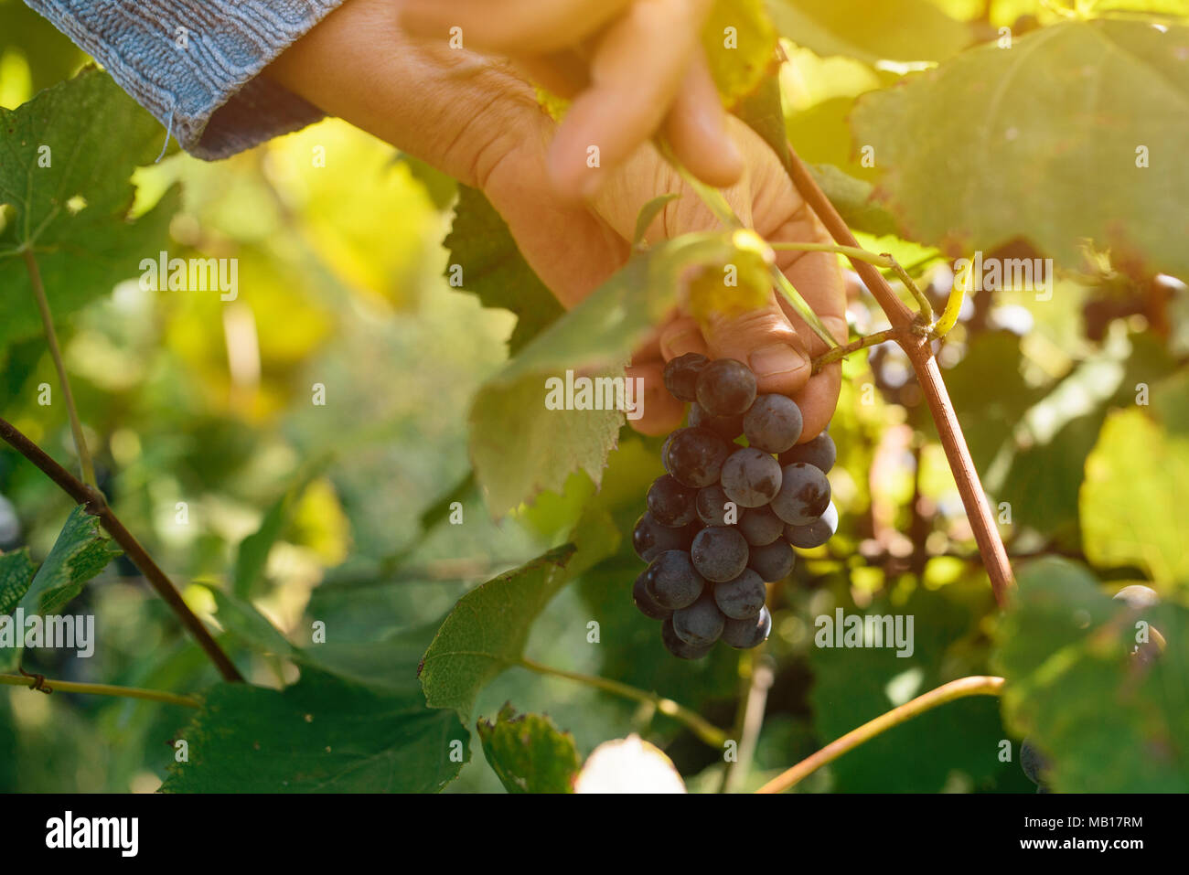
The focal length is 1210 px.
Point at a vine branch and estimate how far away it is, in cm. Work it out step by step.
Position in the image: (927, 385)
Opposite edges: (792, 150), (1013, 585)
Apparent size = sqrt((1013 - 792)^2 + (585 - 150)^2) = 488 px
Physical size ≈ 16.1 cm
Distance from the camera = focal length * physical size / apparent size = 1210 * 16.1 / 488 = 39.9 cm
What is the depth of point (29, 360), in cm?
69.4
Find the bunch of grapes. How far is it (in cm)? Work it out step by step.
Position in the image: (729, 507)
Opposite edges: (698, 657), (750, 370)
Apparent size = sqrt((750 - 698)^2 + (657 - 370)^2) = 292 px
Physical size ≈ 10.5 cm
Distance from the camera = focal length * physical size / apparent size = 1210 * 10.5 / 292 = 43.5 cm
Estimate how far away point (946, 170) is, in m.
0.360
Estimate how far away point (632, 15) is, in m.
0.313
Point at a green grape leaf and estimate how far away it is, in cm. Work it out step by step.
Position in the image: (319, 742)
Opposite edges: (181, 737), (468, 740)
Apparent size = sqrt((468 - 181)^2 + (740 - 737)^2) = 287 px
Physical size ≈ 11.9 cm
Distance from the camera = focal length * physical size / apparent size = 1210 * 11.9 / 287 = 50.2 cm
